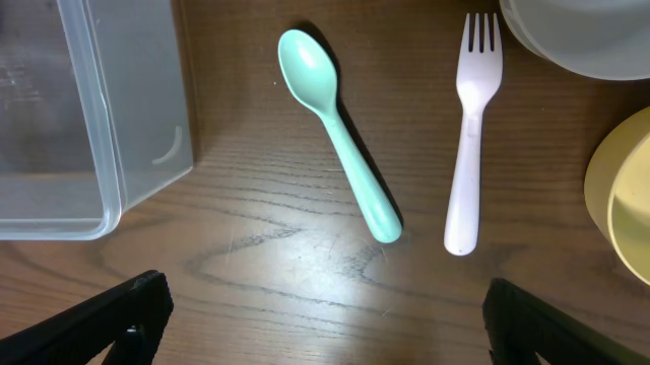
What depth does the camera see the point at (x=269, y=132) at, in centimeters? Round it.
24 cm
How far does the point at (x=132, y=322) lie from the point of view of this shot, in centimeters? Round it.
8 cm
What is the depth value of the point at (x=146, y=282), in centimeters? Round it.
9 cm
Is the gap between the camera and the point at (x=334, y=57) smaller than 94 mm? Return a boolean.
False
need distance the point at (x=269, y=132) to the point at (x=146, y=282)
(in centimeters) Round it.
16 cm
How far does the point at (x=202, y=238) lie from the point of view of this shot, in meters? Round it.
0.27 m
